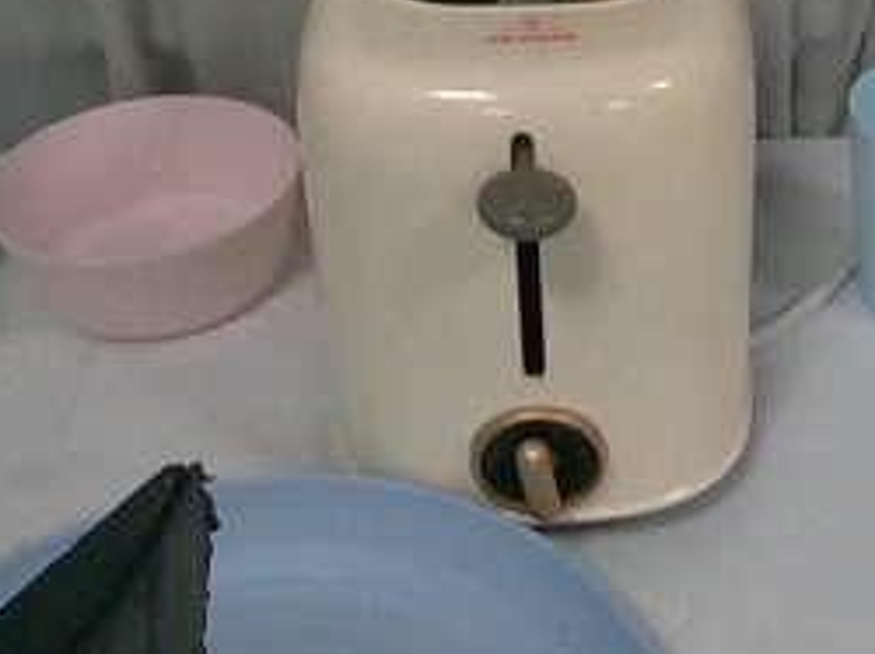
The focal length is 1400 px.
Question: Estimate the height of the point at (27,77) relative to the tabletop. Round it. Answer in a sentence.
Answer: It's 2in up.

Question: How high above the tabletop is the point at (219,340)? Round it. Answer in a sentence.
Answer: Its height is 0in.

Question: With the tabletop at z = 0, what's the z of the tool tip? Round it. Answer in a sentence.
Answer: The tips are 10in up.

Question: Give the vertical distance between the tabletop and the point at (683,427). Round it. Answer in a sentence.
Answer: It's 2in up.

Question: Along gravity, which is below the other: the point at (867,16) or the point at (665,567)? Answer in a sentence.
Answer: It's the point at (665,567).

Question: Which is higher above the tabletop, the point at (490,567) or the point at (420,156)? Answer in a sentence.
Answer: It's the point at (420,156).

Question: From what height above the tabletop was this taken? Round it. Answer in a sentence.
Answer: The camera is at 13in.

